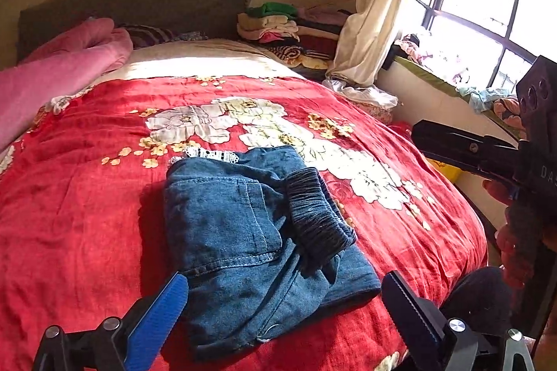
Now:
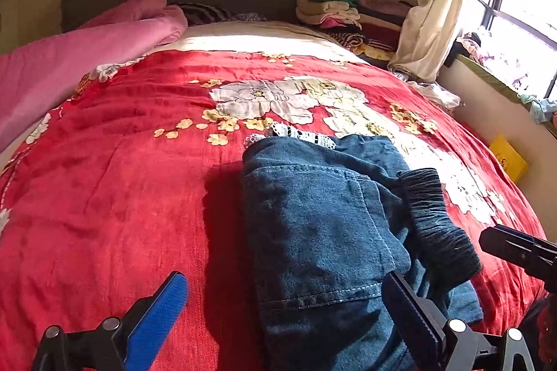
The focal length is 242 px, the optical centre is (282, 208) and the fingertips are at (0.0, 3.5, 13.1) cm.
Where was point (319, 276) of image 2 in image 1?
[207, 251]
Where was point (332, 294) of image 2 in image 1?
[216, 263]
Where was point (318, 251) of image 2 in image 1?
[207, 235]
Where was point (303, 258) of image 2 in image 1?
[196, 241]
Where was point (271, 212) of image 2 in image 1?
[179, 213]
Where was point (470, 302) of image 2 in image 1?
[364, 274]
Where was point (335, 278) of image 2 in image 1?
[217, 252]
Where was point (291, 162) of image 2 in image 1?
[197, 176]
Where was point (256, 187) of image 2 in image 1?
[170, 197]
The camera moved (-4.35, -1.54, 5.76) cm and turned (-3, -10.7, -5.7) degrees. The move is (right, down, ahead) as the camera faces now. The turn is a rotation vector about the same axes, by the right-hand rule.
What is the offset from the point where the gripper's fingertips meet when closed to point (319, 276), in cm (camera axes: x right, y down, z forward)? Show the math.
Same point in image 1: (207, 251)
Lens distortion: too large to triangulate
Depth ≈ 11.7 cm
Right of the camera ≈ 1.9 cm
Down from the camera ≈ 3.4 cm
From the fingertips = (right, down, depth) - fingertips = (1.9, 3.4, 11.7) - (0.0, 3.5, 13.1) = (1.9, -0.1, -1.4) cm
Between the fingers? yes
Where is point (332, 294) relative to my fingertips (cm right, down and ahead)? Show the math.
Same point in image 1: (216, 263)
Lens distortion: too large to triangulate
Depth ≈ 11.2 cm
Right of the camera ≈ 2.5 cm
Down from the camera ≈ 4.2 cm
From the fingertips = (right, down, depth) - fingertips = (2.5, 4.2, 11.2) - (0.0, 3.5, 13.1) = (2.5, 0.7, -1.9) cm
Between the fingers? maybe
